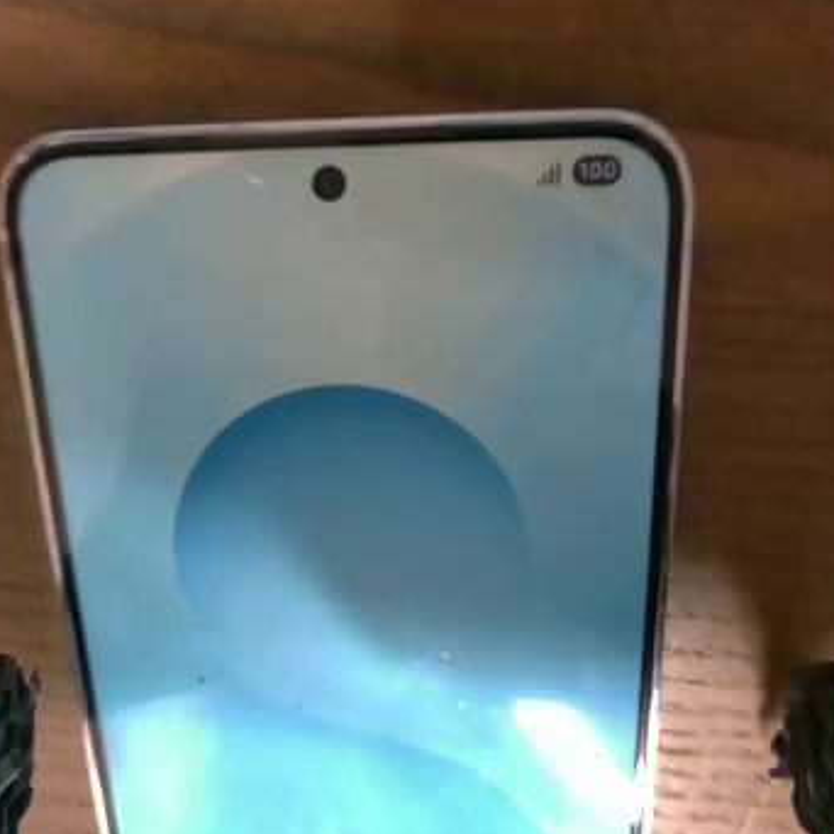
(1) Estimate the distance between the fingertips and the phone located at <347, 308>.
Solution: around 4.8 centimetres
